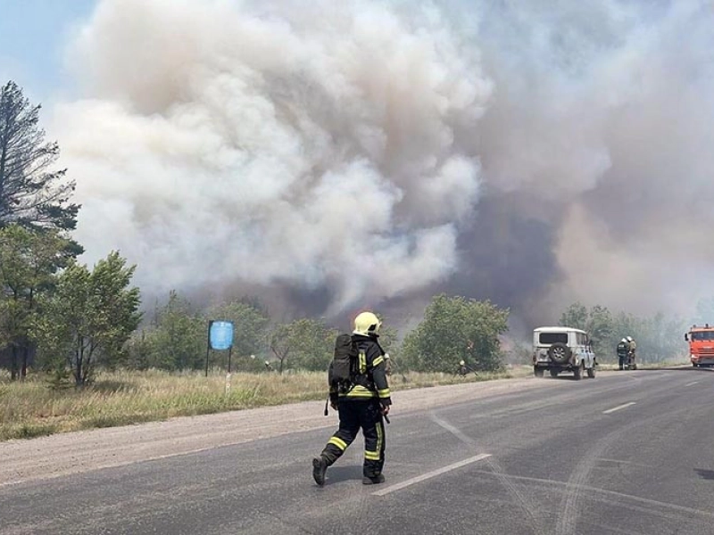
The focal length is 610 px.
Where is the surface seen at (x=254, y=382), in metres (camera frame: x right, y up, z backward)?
(-3.36, -3.77, -19.98)

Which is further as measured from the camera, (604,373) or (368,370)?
(604,373)

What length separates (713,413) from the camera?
40.0 ft

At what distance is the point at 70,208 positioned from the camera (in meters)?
36.9

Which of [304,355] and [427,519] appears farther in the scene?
[304,355]

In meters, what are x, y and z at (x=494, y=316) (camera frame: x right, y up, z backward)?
(10.65, -3.84, -47.50)

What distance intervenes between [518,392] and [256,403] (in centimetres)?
761

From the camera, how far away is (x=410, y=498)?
17.4ft

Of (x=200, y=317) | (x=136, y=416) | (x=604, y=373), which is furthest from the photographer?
(x=200, y=317)

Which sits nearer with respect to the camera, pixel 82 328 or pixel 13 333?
pixel 82 328

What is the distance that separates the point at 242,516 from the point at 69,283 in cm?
1599

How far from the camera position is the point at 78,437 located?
8.79m

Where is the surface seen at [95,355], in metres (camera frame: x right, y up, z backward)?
(-8.02, -2.69, -18.51)

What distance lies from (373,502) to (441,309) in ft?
133

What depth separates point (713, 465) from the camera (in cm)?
714

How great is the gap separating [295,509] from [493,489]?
6.31ft

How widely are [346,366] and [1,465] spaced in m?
4.05

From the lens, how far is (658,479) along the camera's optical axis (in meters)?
6.31

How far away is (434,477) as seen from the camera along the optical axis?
6.13 meters

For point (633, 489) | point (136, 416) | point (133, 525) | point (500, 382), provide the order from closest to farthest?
point (133, 525) → point (633, 489) → point (136, 416) → point (500, 382)

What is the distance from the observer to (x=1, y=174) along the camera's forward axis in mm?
38414

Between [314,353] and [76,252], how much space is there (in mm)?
20616

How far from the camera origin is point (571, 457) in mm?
7387
